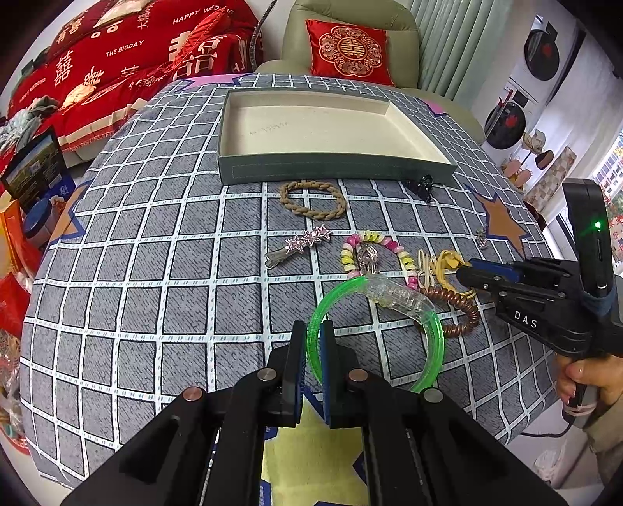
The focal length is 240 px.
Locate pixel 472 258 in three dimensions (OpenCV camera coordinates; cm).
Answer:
(16.1, -0.8, 20.6)

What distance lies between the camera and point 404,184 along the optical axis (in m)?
0.260

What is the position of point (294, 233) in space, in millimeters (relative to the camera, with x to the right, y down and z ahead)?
(-16, -28, 198)

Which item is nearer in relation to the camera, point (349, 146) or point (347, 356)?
point (347, 356)

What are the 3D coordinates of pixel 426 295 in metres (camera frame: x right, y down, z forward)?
(0.089, 0.023, 0.175)

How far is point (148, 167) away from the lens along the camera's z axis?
0.707 feet

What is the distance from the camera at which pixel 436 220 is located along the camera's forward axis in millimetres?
238

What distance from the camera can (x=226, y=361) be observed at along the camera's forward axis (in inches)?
5.42

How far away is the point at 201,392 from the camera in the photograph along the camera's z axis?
0.198ft

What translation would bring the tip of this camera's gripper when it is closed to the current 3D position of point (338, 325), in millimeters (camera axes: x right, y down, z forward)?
(17, 6, 33)

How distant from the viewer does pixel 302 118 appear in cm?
30.4

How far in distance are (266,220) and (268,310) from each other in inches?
3.12

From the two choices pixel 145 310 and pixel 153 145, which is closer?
pixel 145 310

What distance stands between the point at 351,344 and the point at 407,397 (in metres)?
0.095

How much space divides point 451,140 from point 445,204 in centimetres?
27.8

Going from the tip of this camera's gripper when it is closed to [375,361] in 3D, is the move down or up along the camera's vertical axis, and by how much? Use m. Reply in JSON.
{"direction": "down", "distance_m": 0.031}

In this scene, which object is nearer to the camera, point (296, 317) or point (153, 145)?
point (296, 317)

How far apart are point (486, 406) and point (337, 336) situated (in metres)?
0.154

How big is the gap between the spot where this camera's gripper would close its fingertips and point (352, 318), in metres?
0.046

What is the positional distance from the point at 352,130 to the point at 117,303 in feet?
1.147

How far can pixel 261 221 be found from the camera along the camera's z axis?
0.198 meters

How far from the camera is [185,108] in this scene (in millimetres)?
302

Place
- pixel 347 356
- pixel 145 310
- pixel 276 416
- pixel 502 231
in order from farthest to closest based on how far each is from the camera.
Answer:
pixel 502 231
pixel 145 310
pixel 347 356
pixel 276 416

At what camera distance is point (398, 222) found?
225 millimetres

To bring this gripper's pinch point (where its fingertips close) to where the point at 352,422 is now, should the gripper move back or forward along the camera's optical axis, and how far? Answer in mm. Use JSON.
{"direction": "back", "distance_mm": 71}

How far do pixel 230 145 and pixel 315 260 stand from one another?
175 mm

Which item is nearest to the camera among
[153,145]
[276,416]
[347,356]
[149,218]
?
[276,416]
